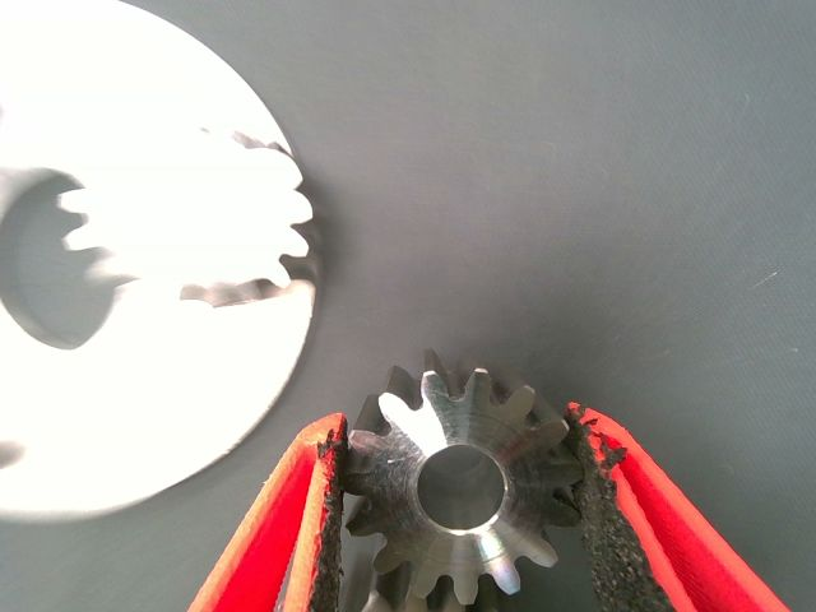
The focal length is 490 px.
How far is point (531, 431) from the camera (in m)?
0.083
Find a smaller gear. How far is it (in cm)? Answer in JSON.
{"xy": [459, 490], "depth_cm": 8.4}
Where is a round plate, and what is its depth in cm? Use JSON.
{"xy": [193, 422], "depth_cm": 13.8}
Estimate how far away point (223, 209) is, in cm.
13.1
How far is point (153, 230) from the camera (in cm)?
13.3
